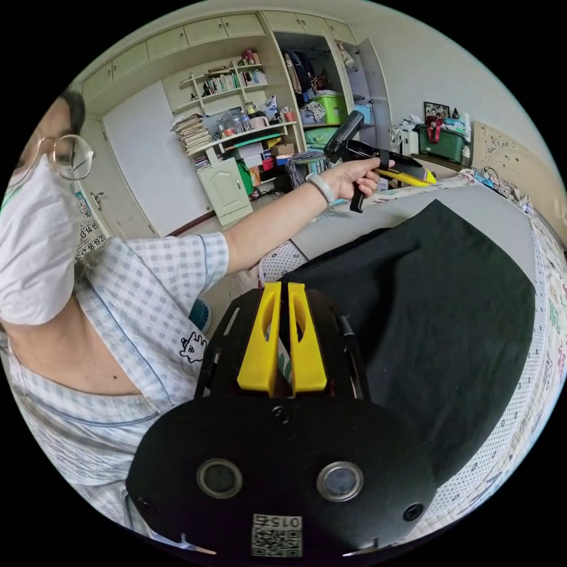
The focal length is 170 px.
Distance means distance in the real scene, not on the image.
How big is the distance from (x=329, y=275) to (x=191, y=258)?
209mm

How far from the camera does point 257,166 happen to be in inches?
70.60

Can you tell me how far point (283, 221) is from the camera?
10.27 inches

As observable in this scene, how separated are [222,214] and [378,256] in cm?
196.0

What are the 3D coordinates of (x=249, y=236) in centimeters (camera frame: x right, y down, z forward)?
(-5.7, -8.3, 26.5)

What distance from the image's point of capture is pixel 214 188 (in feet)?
5.029

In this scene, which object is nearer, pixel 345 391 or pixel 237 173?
pixel 345 391

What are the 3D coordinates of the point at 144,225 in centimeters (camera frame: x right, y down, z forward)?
(-183.5, -81.1, 164.9)

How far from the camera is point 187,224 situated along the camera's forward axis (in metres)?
2.099

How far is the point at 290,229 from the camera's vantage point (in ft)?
0.886

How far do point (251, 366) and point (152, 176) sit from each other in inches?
104.62

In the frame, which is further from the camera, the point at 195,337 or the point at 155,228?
the point at 155,228

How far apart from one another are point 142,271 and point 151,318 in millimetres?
71

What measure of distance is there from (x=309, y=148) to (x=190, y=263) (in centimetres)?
230.7

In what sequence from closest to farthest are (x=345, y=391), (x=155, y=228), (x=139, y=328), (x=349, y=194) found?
(x=345, y=391) < (x=139, y=328) < (x=349, y=194) < (x=155, y=228)

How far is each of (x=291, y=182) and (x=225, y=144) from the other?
2.917ft

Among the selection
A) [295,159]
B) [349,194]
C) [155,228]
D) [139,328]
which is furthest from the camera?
[155,228]

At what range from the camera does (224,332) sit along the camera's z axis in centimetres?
7.9

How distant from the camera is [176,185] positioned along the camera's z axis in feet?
5.627

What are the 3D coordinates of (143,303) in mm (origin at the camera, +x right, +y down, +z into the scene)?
(-211, 25, 197)

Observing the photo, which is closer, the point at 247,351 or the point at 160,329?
the point at 247,351

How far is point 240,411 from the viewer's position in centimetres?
4.5

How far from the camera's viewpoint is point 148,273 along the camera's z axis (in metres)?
0.202
